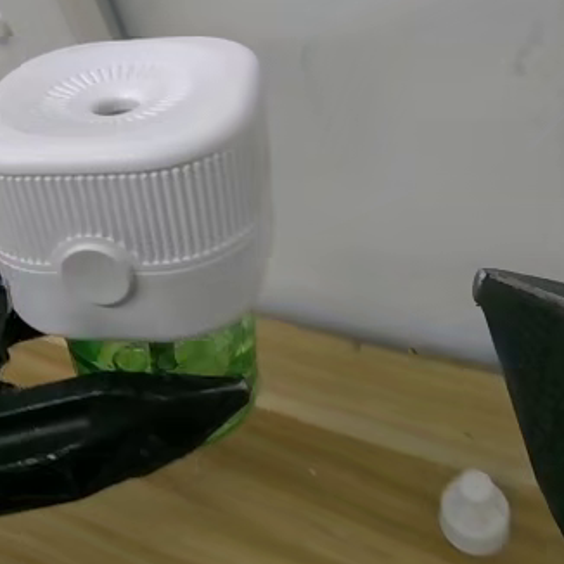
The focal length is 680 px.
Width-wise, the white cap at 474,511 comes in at 27 millimeters.
